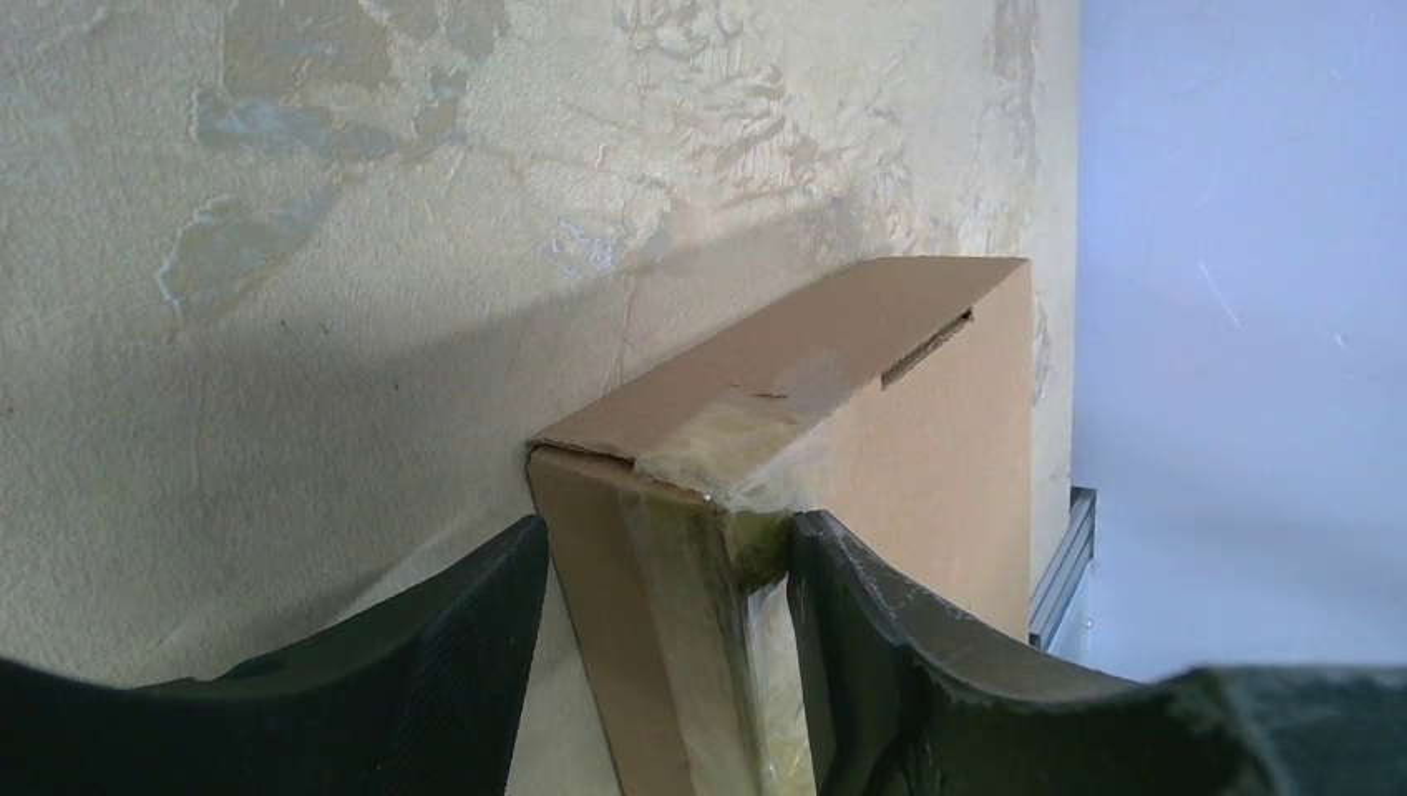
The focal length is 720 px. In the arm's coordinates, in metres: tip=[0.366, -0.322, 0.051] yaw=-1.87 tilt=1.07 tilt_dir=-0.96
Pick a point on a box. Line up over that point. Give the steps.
Box: at (847, 405)
Spot straight below the gripper: (676, 521)
Gap right in the image ≈ 0.032 m
Gap up in the image ≈ 0.024 m
Image right, in the arm's axes = (cos(yaw), sin(yaw)) = (cos(-1.87), sin(-1.87)) = (-0.295, -0.956)
Image up, in the arm's axes = (-sin(yaw), cos(yaw)) = (0.956, -0.295)
Move = gap right × image right + gap up × image up = 0.032 × (-0.295, -0.956) + 0.024 × (0.956, -0.295) = (0.014, -0.038) m
New position = tip + move = (0.366, -0.322) + (0.014, -0.038) = (0.380, -0.360) m
Length of the move = √(0.014² + (-0.038)²) = 0.040 m
Lined up to begin with (within 0.02 m)? 0.040 ≥ 0.02, so no
